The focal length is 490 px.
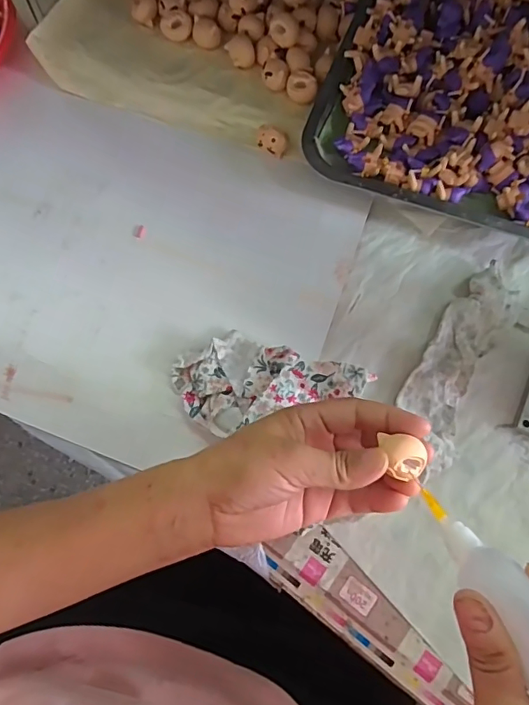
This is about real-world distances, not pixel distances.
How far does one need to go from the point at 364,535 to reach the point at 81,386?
0.24 meters

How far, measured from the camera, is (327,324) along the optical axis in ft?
1.33

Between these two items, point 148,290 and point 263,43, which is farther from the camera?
point 263,43

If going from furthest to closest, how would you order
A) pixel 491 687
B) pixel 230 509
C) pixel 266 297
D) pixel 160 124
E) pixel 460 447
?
pixel 160 124
pixel 266 297
pixel 460 447
pixel 230 509
pixel 491 687

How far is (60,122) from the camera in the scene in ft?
1.50

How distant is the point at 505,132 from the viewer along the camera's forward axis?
403 millimetres

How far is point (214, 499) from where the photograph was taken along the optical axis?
275 mm

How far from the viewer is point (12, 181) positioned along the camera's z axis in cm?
43.7

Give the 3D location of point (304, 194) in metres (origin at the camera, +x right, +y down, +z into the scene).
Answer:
(0.036, -0.141, 0.435)

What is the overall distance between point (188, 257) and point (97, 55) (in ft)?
0.77

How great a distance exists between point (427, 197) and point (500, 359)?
0.475 feet

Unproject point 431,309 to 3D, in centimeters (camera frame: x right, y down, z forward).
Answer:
(13.9, -3.6, 40.6)

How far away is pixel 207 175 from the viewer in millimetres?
442

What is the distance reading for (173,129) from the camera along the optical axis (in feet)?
1.49

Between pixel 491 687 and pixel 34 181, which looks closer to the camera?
pixel 491 687

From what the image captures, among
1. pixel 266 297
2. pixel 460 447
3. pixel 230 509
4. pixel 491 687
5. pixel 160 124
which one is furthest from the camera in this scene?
pixel 160 124

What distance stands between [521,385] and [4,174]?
476 mm

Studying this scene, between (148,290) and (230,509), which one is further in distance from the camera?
(148,290)

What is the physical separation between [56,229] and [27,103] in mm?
137

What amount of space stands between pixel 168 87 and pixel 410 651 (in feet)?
1.68

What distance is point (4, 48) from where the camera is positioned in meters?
0.46

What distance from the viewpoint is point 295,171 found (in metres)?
0.44

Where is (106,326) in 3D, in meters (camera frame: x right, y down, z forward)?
(-0.129, -0.021, 0.400)
